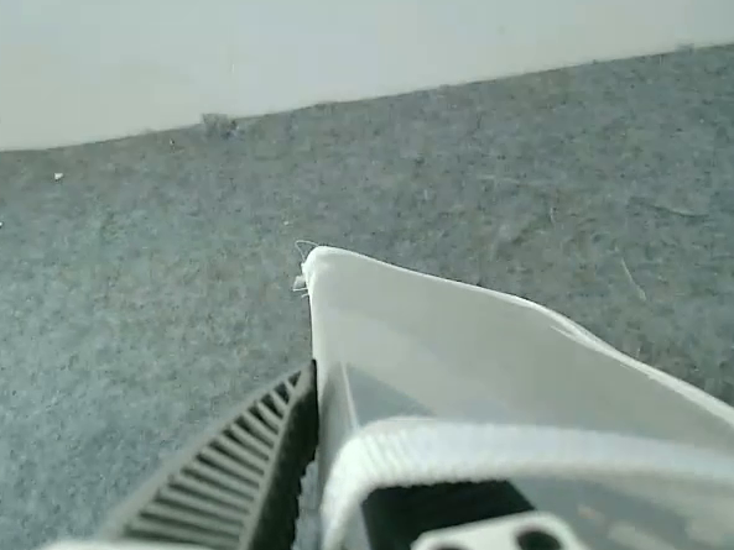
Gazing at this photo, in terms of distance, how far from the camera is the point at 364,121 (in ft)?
1.450

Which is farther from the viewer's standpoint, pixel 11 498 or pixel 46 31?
pixel 46 31

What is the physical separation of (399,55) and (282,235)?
20.2cm

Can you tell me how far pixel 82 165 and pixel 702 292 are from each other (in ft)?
1.550

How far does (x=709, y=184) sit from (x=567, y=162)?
0.082 meters

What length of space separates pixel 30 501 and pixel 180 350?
0.348 ft

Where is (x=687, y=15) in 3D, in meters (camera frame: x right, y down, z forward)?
(0.248, -0.201, 0.433)

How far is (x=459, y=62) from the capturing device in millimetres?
472

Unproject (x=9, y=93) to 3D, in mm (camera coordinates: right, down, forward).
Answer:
(-330, -168, 525)

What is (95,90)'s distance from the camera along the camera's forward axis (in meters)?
0.518

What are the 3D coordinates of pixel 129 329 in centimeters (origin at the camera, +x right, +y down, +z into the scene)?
(-14.9, 3.4, 35.3)

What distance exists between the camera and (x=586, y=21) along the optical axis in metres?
0.444

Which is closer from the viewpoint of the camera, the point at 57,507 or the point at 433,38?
the point at 57,507

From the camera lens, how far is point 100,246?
0.413 meters

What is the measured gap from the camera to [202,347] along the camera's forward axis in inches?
13.04

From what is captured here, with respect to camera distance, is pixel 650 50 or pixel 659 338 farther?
pixel 650 50

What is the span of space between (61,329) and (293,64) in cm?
28.1

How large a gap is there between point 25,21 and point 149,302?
29.1 centimetres

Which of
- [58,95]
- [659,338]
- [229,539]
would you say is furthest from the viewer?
[58,95]

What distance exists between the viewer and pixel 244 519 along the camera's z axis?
0.082m

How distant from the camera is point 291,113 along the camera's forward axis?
1.541 feet

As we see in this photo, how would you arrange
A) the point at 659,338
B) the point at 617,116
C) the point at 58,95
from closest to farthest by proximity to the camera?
1. the point at 659,338
2. the point at 617,116
3. the point at 58,95

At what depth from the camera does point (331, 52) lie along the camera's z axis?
0.476 m
